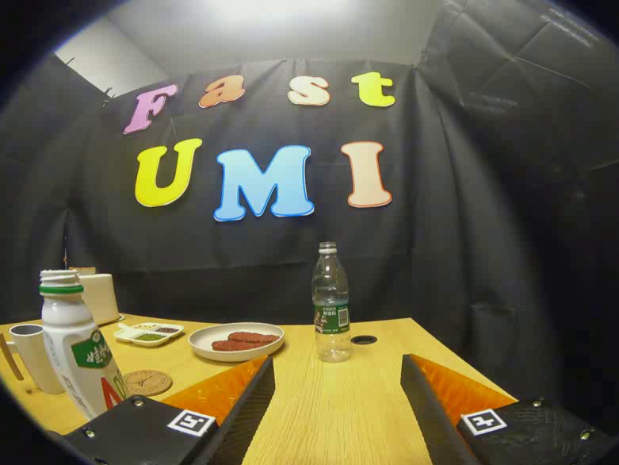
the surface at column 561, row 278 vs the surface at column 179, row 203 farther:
The surface at column 179, row 203
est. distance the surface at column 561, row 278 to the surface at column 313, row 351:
769 mm
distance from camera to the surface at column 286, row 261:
808 mm
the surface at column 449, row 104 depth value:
857 mm
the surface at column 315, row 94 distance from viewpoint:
899 mm
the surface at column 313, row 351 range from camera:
424 mm
